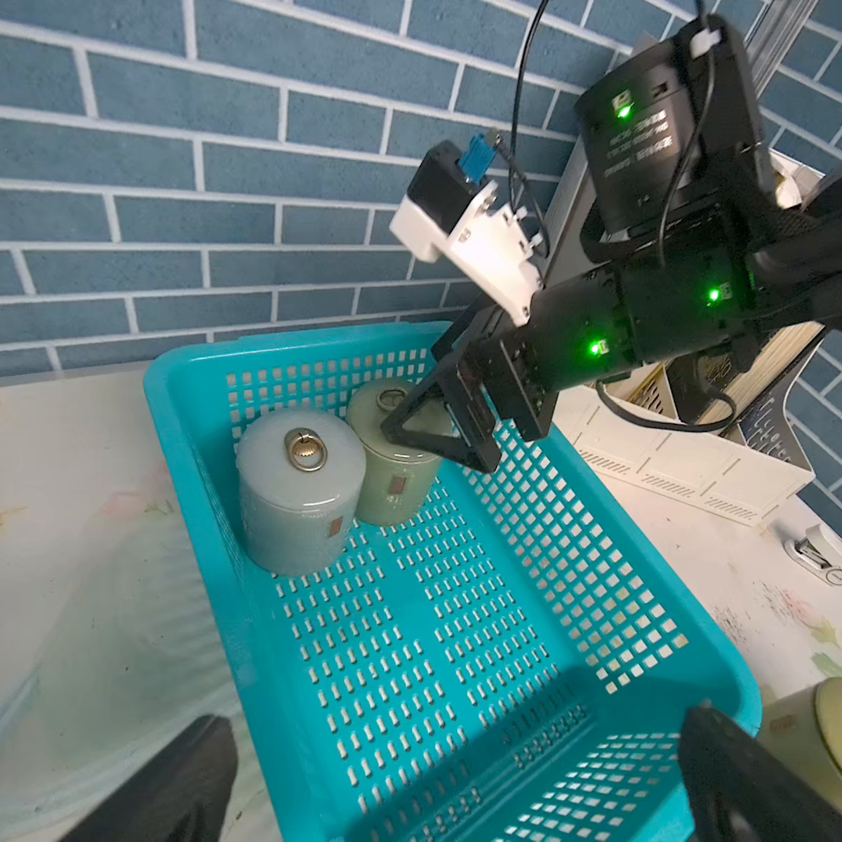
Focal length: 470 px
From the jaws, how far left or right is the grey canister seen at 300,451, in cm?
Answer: It's 9.7cm left.
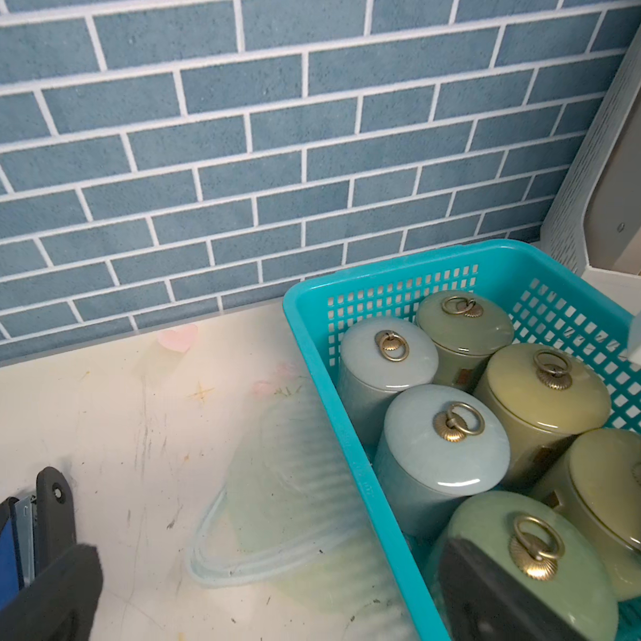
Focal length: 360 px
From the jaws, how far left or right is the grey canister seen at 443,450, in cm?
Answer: It's 11.2cm right.
